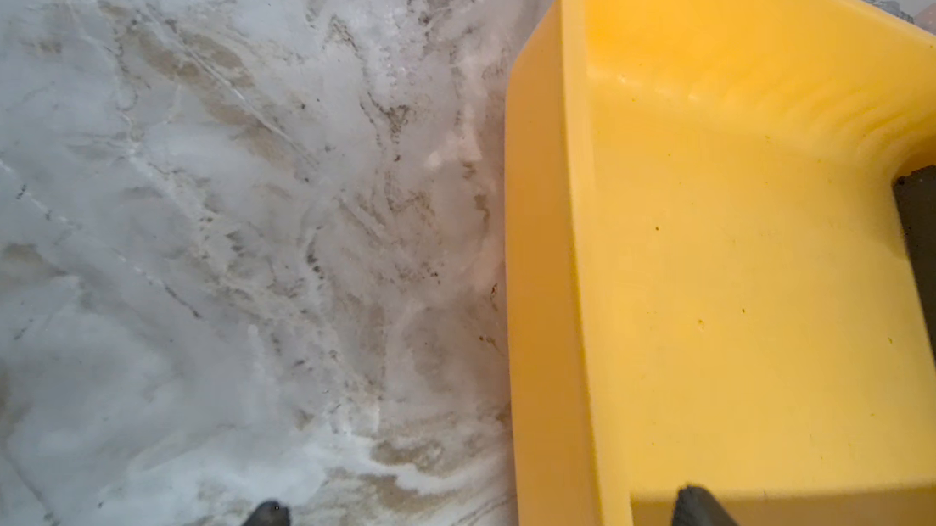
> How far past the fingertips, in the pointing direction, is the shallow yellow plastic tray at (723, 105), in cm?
20.1 centimetres
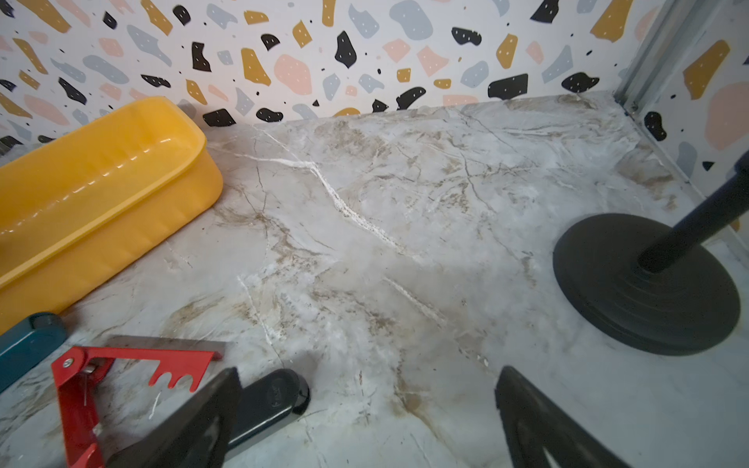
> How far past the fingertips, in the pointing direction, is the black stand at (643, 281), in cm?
10.3 centimetres
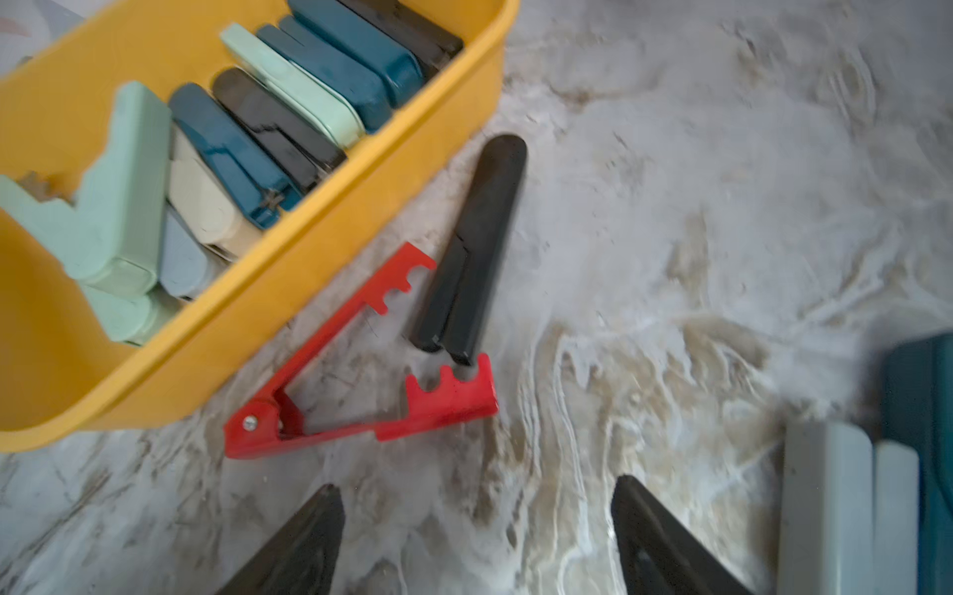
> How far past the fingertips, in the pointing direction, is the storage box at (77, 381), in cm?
8.9 centimetres
